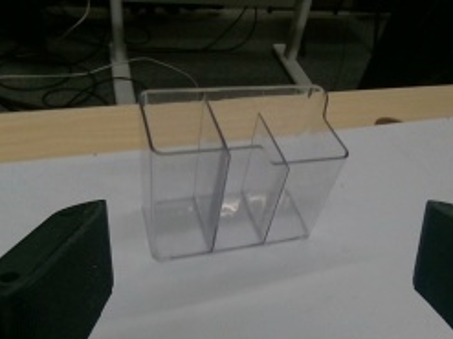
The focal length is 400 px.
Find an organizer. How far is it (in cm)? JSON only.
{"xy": [244, 154], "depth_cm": 23.2}
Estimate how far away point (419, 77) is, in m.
1.301
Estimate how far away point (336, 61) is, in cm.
181.7
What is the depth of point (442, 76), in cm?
123.2
